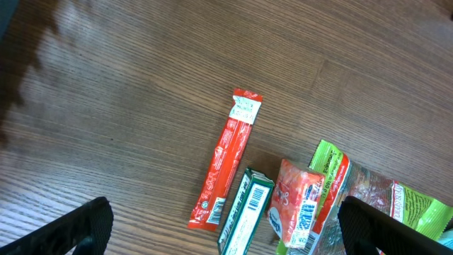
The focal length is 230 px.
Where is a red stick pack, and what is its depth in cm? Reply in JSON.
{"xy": [228, 151], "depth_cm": 23.8}
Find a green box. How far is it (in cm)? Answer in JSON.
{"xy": [253, 193], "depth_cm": 22.3}
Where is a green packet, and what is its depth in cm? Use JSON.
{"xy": [409, 206], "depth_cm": 26.2}
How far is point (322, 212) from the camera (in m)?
0.250
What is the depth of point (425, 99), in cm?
28.7
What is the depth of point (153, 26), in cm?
21.9
